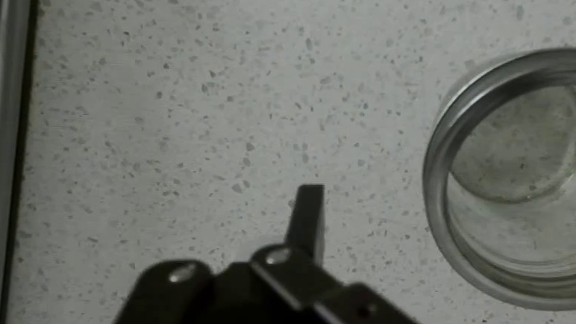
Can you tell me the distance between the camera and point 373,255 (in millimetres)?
255

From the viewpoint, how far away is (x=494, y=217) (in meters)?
0.242

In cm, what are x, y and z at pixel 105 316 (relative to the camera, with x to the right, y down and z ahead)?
(-8.9, 7.6, 28.4)

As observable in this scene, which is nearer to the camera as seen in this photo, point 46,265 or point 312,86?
point 312,86

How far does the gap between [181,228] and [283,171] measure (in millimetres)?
56

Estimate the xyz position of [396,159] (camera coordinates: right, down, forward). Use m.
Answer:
(0.048, -0.001, 0.239)

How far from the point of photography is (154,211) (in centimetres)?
26.2

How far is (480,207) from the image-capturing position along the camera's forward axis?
241mm

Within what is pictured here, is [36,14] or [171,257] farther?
[171,257]

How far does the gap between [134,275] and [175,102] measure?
3.51 inches

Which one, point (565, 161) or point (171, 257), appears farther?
point (171, 257)

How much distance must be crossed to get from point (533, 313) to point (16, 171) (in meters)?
0.250

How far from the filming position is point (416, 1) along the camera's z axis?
217 millimetres

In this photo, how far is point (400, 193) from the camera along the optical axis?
9.60 inches

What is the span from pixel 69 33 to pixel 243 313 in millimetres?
172

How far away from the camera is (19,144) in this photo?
0.260m

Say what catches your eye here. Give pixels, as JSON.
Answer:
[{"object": "ring", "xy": [437, 195]}]

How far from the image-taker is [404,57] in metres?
0.225
